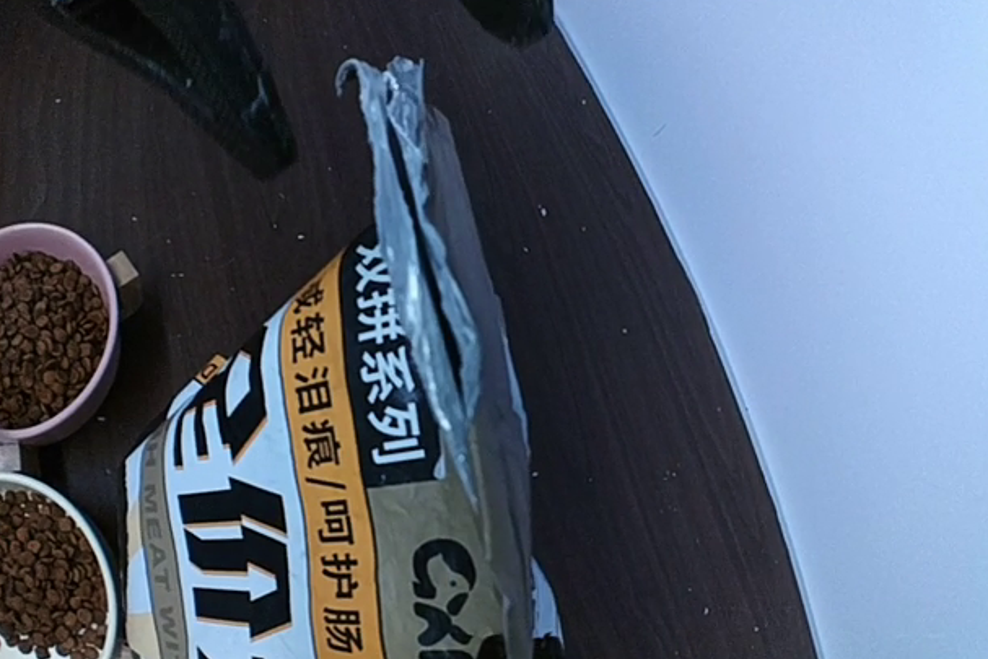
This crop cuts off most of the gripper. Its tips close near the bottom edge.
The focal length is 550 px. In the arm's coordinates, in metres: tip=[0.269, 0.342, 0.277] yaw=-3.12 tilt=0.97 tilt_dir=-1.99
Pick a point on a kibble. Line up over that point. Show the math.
Kibble: at (44, 308)
Where the gripper would land: (298, 607)
Offset right in the image ≈ -0.178 m
Offset up in the image ≈ 0.138 m
Image right, in the arm's axes = (cos(yaw), sin(yaw)) = (cos(-3.12), sin(-3.12)) = (-1.000, -0.022)
Image up, in the arm's axes = (-sin(yaw), cos(yaw)) = (0.022, -1.000)
Move = offset right · image right + offset up · image up = -0.178 · (-1.000, -0.022) + 0.138 · (0.022, -1.000) = (0.181, -0.134) m
New position = tip + move = (0.269, 0.342) + (0.181, -0.134) = (0.450, 0.208) m
Distance to move = √(0.181² + (-0.134)²) = 0.225 m
Lined up already (within 0.02 m)? 0.225 ≥ 0.02, so no
